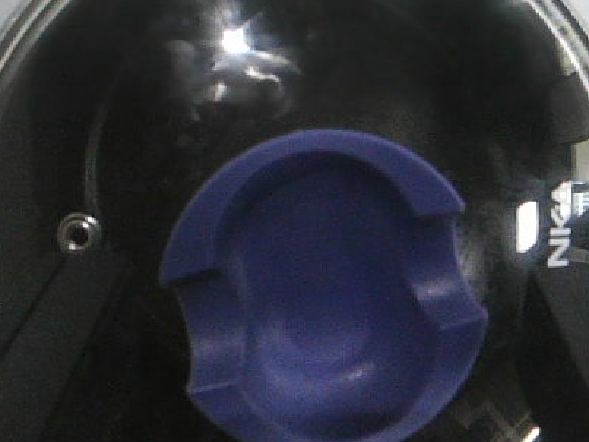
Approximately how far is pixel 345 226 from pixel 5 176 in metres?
0.096

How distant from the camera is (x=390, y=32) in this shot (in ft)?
0.819

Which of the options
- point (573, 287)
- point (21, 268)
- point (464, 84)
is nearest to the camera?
point (573, 287)

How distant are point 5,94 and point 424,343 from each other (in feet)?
0.371

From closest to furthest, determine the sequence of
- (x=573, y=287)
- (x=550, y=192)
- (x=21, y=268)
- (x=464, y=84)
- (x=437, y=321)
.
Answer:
1. (x=573, y=287)
2. (x=437, y=321)
3. (x=21, y=268)
4. (x=550, y=192)
5. (x=464, y=84)

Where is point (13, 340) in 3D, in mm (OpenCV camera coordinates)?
(-34, 14, 91)

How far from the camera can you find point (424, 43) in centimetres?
24.8

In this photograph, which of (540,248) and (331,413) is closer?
(331,413)

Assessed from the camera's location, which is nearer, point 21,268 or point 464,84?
point 21,268

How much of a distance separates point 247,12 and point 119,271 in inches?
6.33

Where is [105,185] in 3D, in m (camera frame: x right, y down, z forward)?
(-0.065, -0.013, 0.253)

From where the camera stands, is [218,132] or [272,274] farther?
[218,132]

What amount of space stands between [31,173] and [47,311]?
114mm

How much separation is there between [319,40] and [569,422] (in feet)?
0.610

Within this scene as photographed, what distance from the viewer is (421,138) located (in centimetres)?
25.8

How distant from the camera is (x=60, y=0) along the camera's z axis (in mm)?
167

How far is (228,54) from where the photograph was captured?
249 millimetres

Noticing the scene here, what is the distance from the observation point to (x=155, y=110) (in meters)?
0.250

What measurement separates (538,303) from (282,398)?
0.055 metres

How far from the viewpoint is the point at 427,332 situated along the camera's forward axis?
0.137 m

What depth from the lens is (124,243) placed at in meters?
0.258

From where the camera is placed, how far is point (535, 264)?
0.786ft

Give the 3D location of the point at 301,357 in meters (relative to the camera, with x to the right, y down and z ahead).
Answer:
(0.001, 0.026, 0.139)
